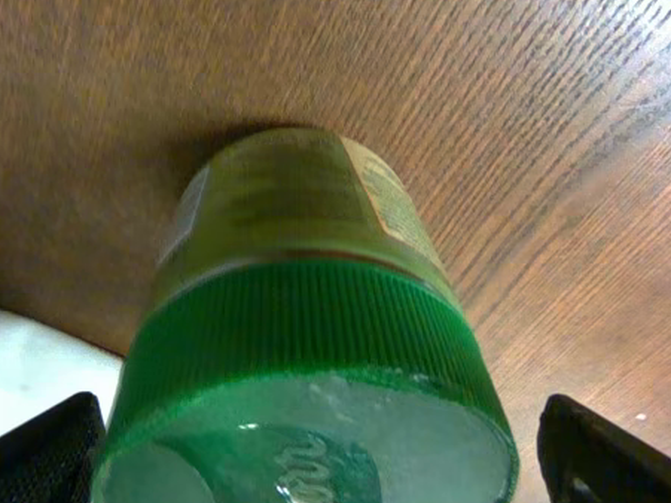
1. Depth-wise, which is further back, the spot at (512,151) or the spot at (186,67)?
spot at (512,151)
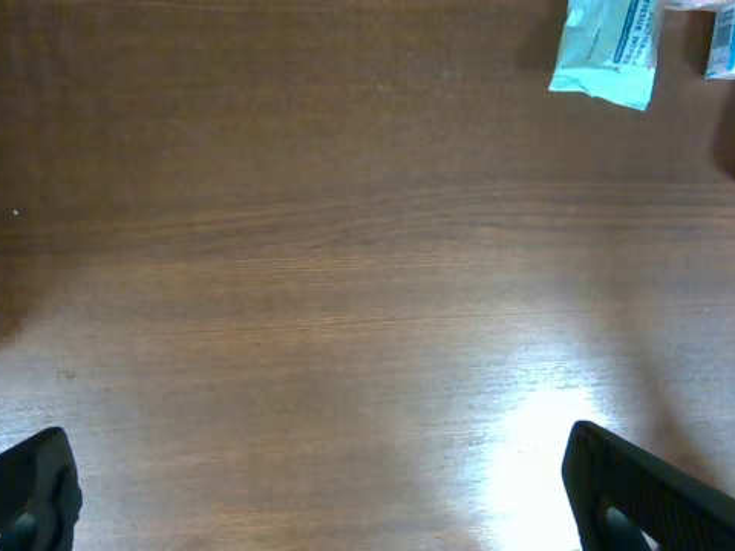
2. Depth-wise, which is further back, the spot at (630,311) or the spot at (238,130)?
spot at (630,311)
